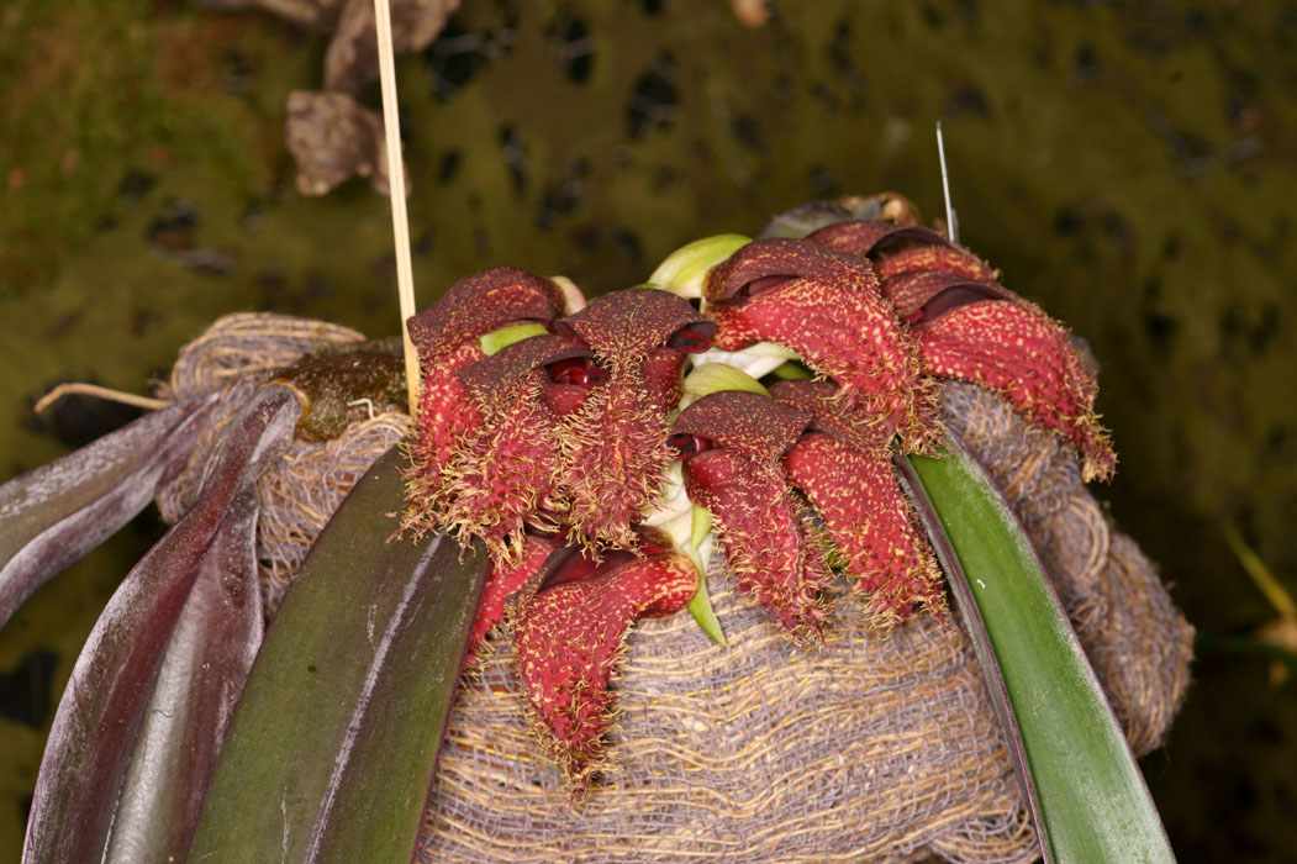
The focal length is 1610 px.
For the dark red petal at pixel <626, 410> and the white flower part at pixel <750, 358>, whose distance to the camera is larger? The white flower part
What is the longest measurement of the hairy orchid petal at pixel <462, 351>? ~44mm
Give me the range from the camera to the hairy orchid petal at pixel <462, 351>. ~255mm
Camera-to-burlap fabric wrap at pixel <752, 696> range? ~258mm
